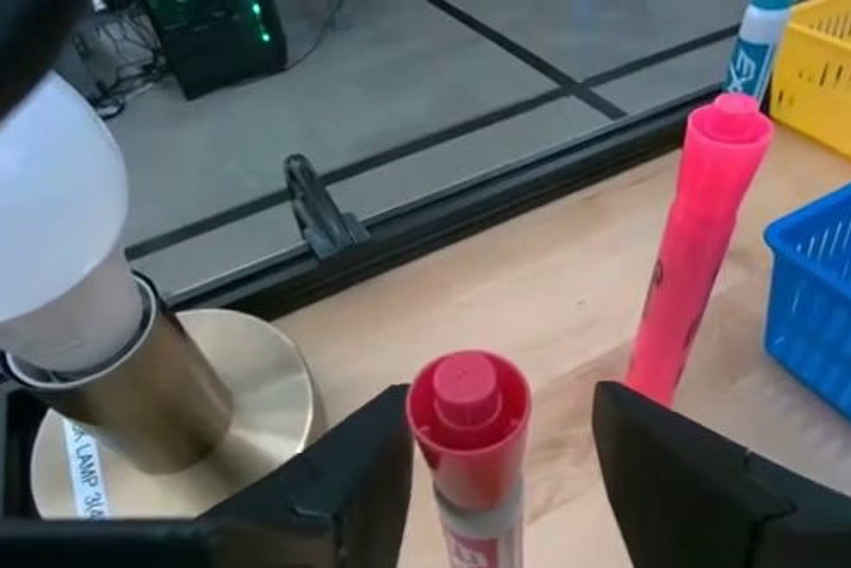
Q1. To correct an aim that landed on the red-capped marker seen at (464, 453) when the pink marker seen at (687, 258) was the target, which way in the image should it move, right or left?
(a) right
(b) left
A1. a

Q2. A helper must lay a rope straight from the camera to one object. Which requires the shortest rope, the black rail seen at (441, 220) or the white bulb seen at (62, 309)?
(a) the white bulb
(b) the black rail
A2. a

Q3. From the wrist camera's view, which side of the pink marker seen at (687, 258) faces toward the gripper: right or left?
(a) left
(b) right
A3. a

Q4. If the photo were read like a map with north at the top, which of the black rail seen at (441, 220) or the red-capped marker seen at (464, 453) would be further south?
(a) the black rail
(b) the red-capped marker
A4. b

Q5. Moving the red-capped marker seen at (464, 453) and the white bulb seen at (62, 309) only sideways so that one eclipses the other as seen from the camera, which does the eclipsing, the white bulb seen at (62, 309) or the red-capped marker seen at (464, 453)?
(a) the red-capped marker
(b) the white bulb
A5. a

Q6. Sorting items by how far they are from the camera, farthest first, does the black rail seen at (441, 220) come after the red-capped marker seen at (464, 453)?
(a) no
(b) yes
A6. a

